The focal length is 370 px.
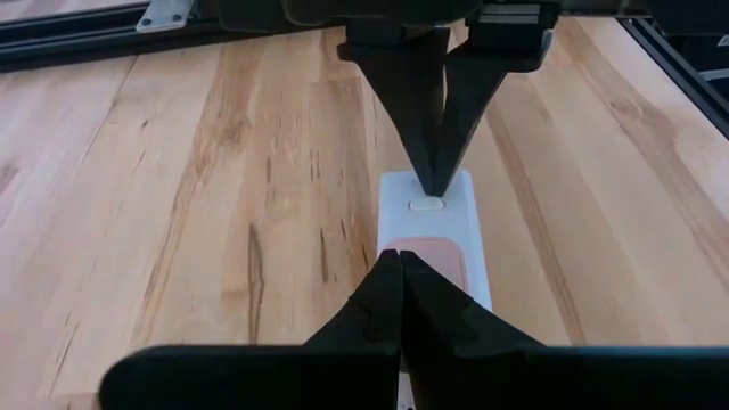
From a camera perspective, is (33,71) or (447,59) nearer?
(447,59)

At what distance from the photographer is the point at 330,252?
0.179 m

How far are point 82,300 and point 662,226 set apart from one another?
0.277m

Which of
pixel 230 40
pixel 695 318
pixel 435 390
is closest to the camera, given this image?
pixel 435 390

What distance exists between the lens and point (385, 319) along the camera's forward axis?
66 mm

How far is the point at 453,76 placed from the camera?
0.143m

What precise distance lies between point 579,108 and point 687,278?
0.103 metres

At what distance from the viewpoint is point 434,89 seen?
0.509ft

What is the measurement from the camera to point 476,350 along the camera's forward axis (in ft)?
0.182

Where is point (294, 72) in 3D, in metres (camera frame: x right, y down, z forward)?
(-0.052, -0.095, 0.259)

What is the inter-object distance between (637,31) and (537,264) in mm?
186

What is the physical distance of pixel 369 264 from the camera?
17.3cm

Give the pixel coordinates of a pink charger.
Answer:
(440, 261)

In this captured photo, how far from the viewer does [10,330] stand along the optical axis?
0.176m

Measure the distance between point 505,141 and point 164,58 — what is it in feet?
0.866

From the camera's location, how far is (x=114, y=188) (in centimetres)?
21.9

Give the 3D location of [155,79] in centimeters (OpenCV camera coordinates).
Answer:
(-16.0, -9.7, 27.5)

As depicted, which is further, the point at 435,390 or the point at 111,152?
the point at 111,152
